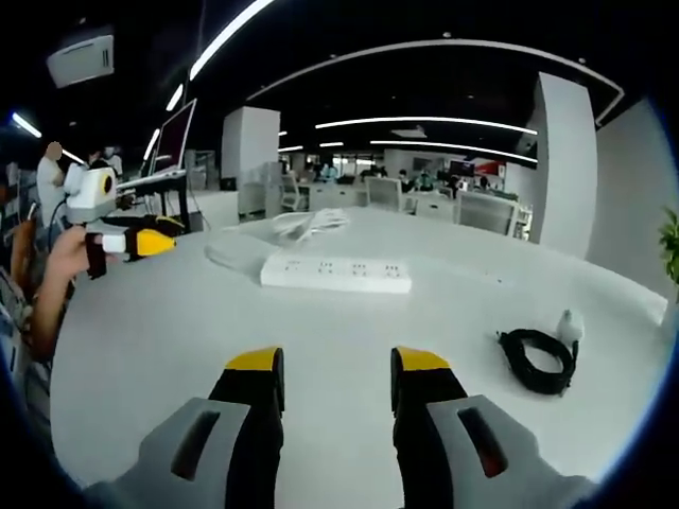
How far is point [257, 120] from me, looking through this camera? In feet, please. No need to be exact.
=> 12ft
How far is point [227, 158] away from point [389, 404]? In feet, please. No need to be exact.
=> 15ft
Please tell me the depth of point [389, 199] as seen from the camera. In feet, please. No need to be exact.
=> 7ft
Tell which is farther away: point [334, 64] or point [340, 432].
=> point [334, 64]
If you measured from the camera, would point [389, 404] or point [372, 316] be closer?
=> point [389, 404]
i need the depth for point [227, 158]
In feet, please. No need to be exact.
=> 12ft
